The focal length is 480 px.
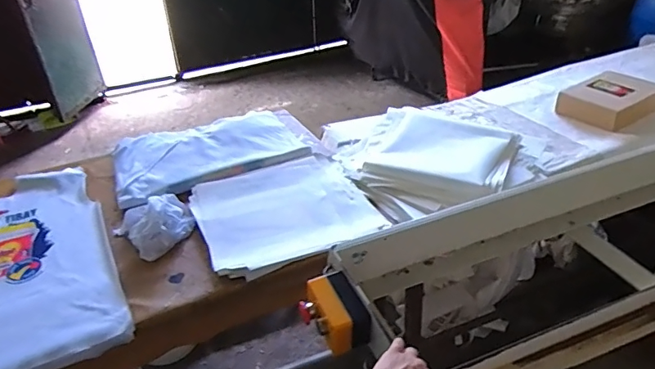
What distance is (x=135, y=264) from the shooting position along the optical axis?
1.075 m

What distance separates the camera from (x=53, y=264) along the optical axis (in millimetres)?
1078

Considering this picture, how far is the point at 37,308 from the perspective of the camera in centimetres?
98.2

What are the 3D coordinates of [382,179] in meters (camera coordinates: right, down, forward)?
(0.139, -0.012, 1.258)

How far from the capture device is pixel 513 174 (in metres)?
1.256

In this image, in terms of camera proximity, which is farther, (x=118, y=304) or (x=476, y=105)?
(x=476, y=105)

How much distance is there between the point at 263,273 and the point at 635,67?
1802 mm

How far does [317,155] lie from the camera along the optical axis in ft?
4.530

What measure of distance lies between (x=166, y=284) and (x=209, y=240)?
136mm

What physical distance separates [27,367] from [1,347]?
4.96 inches

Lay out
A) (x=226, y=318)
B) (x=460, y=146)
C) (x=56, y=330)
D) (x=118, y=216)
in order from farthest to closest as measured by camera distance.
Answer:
(x=460, y=146), (x=118, y=216), (x=226, y=318), (x=56, y=330)

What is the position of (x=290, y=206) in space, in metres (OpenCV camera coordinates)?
(-0.092, 0.055, 1.187)

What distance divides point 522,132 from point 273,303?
0.981m

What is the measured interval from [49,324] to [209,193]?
469 mm

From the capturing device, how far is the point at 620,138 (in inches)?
59.72

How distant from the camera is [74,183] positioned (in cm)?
135.4

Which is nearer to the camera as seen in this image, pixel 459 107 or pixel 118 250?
pixel 118 250

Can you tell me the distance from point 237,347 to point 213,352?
89 millimetres

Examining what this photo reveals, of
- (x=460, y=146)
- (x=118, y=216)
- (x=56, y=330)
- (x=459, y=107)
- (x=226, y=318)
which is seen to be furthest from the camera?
(x=459, y=107)

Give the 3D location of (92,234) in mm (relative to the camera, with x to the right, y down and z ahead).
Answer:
(-571, 121, 1144)

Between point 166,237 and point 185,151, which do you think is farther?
point 185,151

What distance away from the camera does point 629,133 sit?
1531mm

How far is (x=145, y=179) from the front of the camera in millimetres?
1313
